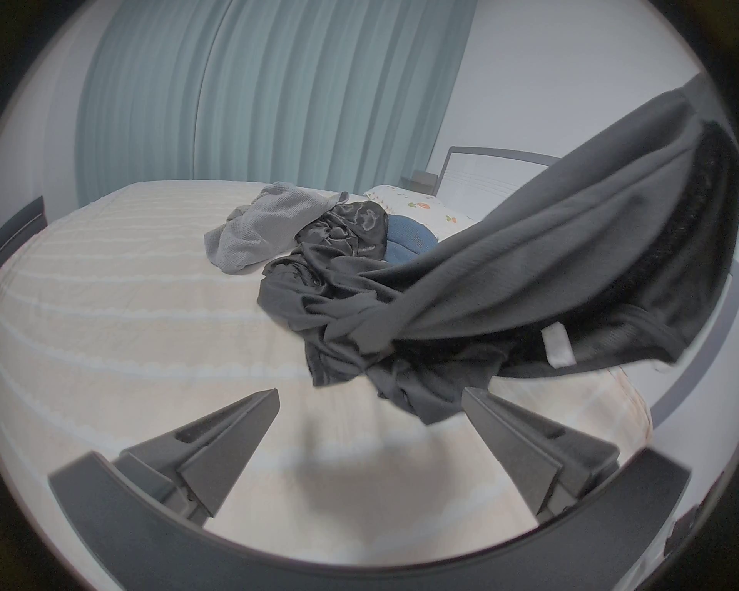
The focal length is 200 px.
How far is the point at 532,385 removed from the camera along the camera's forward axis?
0.219m

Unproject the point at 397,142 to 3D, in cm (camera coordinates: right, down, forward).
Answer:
(21.9, -112.1, 124.5)

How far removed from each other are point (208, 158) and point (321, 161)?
2.701 feet

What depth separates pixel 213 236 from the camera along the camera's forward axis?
283mm

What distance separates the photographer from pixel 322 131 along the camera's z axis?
1.079 m

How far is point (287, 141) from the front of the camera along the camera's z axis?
1069mm

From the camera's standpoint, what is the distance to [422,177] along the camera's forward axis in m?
1.281

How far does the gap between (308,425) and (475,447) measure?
15.4 cm

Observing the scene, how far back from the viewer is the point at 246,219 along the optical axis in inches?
10.49

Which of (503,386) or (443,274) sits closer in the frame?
(443,274)

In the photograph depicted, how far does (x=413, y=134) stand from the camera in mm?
1214

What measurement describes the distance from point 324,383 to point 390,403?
0.065m

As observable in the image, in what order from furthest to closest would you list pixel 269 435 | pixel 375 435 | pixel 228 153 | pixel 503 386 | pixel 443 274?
pixel 228 153 → pixel 503 386 → pixel 375 435 → pixel 269 435 → pixel 443 274

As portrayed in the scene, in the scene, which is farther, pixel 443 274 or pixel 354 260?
pixel 354 260

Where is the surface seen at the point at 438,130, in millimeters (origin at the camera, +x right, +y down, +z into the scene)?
(526, -1223, 1180)

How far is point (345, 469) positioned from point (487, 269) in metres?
0.165

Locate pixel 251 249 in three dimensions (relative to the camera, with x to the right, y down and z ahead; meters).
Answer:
(-0.176, -0.067, 0.271)

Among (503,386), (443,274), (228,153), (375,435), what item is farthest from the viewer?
(228,153)

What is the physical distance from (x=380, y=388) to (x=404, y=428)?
4.2 centimetres

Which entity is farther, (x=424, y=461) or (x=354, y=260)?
(x=354, y=260)

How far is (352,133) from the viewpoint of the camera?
112.5cm

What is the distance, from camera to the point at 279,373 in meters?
0.170

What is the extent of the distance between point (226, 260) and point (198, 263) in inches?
2.77
